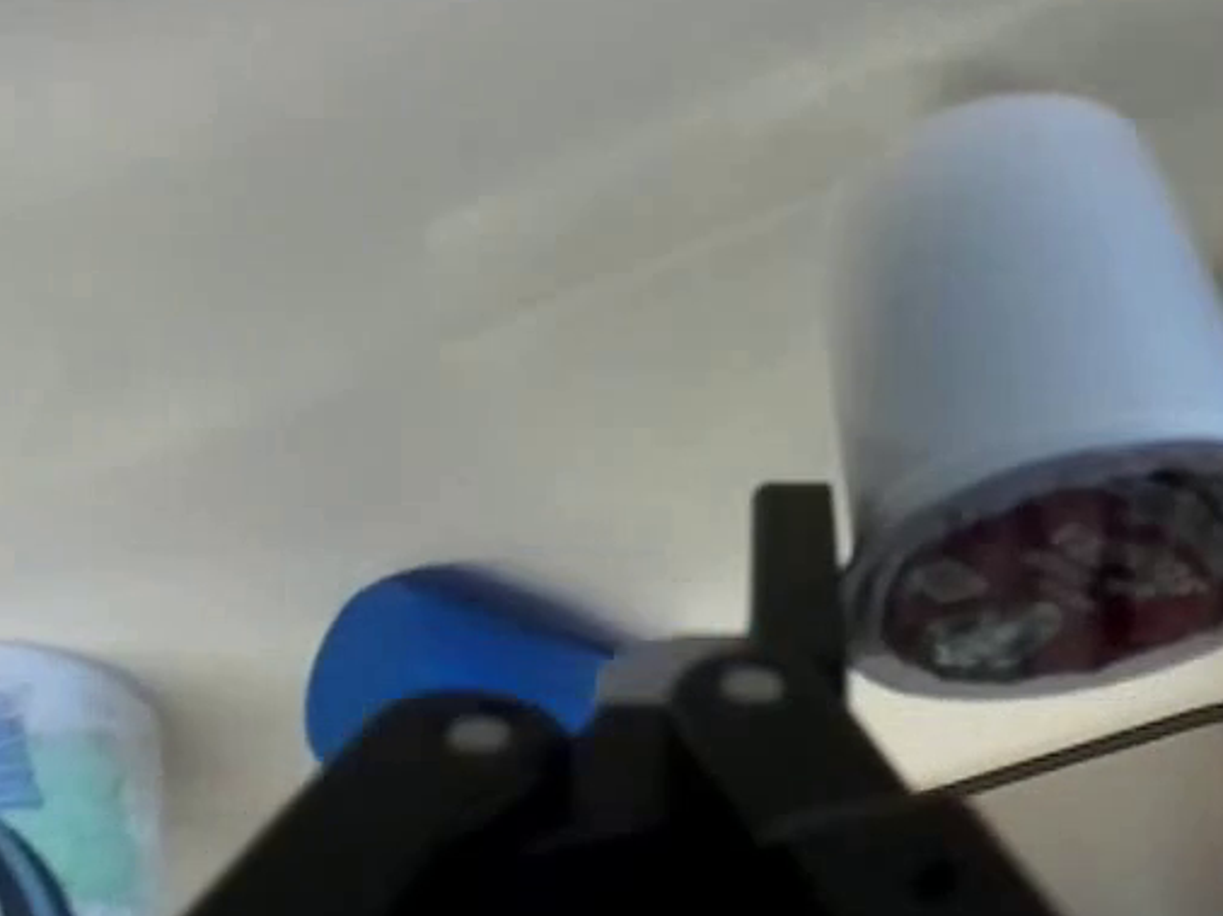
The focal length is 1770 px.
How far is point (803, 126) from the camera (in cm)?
20.1
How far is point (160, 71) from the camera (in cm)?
18.0
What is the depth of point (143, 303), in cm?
21.0
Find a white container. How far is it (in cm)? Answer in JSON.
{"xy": [1088, 501], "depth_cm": 16.0}
